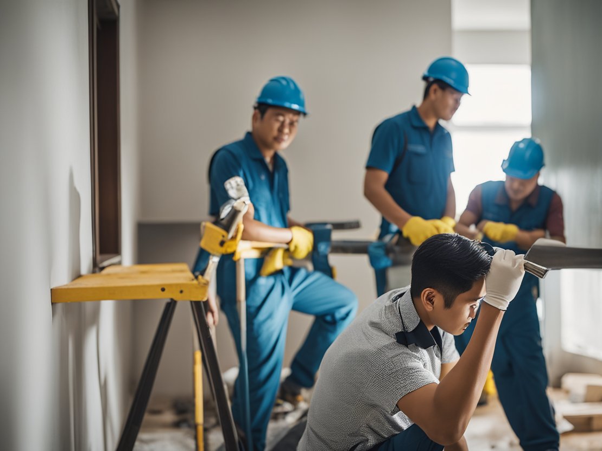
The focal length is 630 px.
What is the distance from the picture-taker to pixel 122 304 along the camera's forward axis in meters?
3.04

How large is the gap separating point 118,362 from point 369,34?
7.55 ft

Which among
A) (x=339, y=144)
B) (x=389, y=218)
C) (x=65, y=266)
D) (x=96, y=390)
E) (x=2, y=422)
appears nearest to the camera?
(x=2, y=422)

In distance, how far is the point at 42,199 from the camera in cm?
143

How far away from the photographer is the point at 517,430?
235 centimetres

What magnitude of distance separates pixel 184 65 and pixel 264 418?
211cm

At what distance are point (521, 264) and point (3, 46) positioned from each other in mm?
1088

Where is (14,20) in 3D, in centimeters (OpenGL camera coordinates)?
(-56, 40, -124)

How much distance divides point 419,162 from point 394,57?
1.27 m

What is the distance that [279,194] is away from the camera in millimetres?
2705

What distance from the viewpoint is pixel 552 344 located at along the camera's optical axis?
3.87m

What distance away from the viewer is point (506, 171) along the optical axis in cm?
257

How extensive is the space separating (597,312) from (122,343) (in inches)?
105

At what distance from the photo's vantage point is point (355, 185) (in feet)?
12.1

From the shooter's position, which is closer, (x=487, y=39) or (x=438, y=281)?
(x=438, y=281)

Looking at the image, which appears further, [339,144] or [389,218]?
[339,144]

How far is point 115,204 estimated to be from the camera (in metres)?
2.64

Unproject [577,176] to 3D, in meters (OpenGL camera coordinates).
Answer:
(1.05, 0.18, -2.36)

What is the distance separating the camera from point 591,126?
6.90 ft

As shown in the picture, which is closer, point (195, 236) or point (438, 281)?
point (438, 281)

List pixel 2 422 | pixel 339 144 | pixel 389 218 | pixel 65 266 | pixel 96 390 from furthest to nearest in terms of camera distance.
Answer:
pixel 339 144, pixel 389 218, pixel 96 390, pixel 65 266, pixel 2 422

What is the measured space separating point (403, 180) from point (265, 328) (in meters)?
0.85

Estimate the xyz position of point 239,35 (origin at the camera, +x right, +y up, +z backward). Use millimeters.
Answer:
(-358, 1103, -3634)
